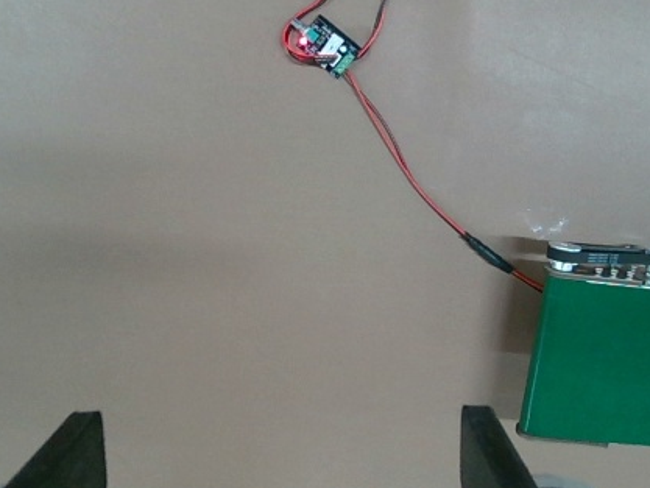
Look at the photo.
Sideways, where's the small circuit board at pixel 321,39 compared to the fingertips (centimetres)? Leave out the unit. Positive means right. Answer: 0.7
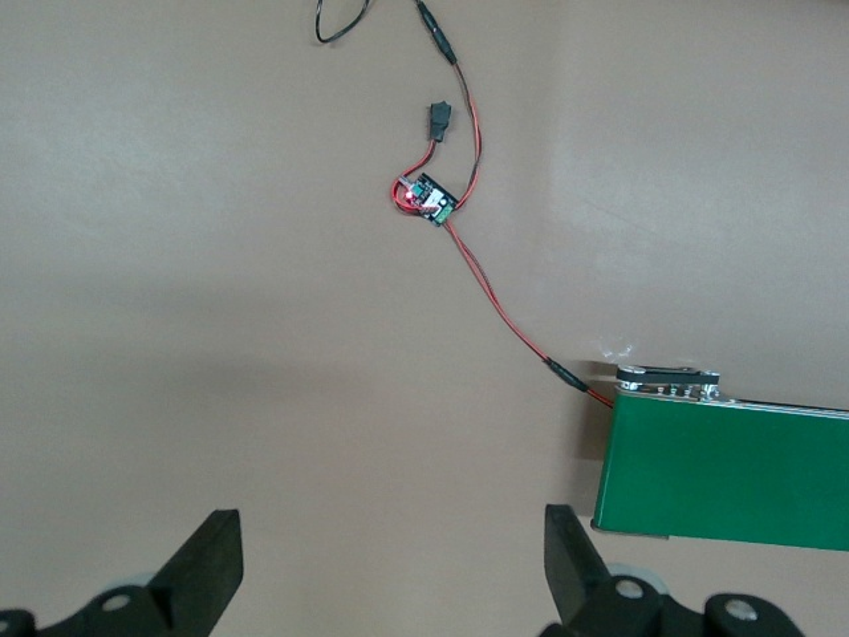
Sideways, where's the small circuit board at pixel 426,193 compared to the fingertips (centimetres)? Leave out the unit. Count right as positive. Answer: 0.7
